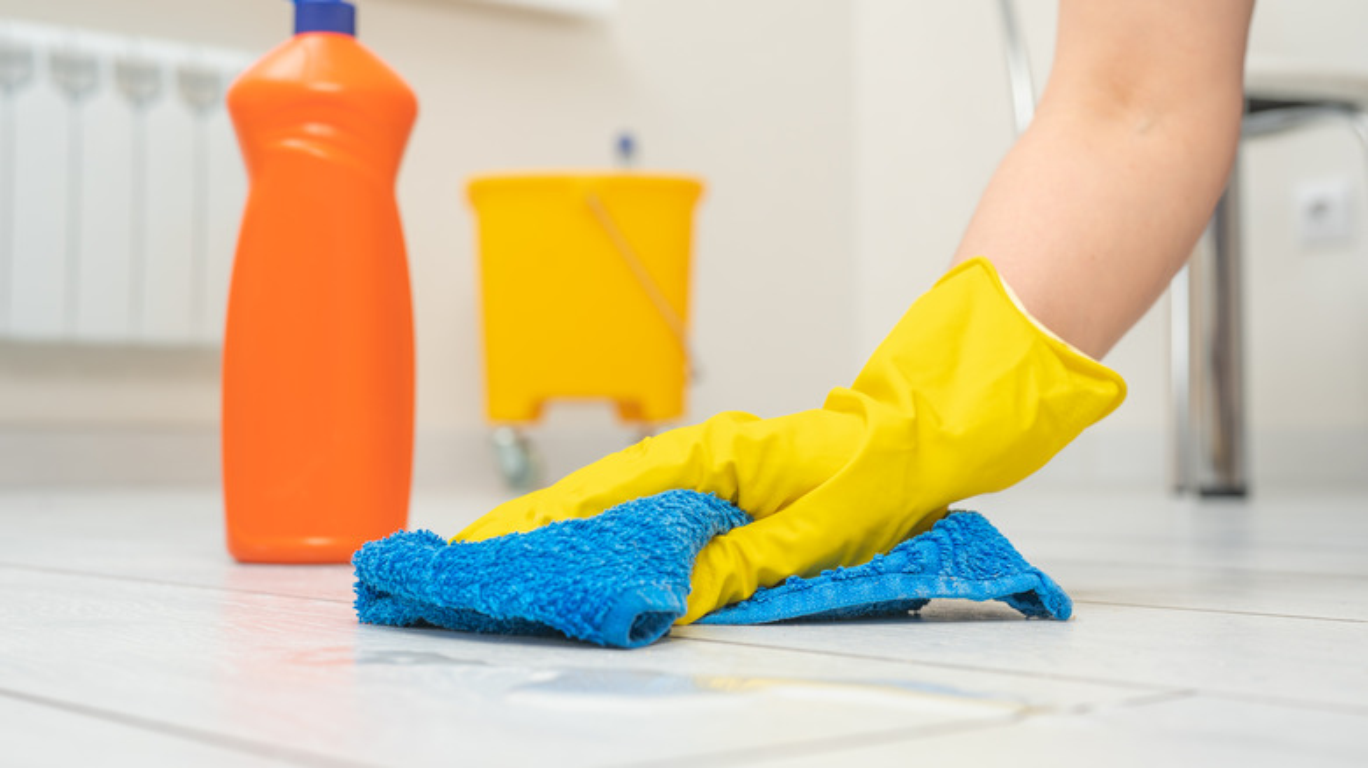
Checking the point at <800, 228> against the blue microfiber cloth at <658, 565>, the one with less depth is the blue microfiber cloth at <658, 565>.
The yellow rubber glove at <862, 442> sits 1.0 m from the camera.
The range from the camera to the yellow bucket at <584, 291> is 2.7 m.
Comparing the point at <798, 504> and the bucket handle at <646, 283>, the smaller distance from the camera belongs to the point at <798, 504>.
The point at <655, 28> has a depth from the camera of 3.2 m.
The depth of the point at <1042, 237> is 1.1 m.
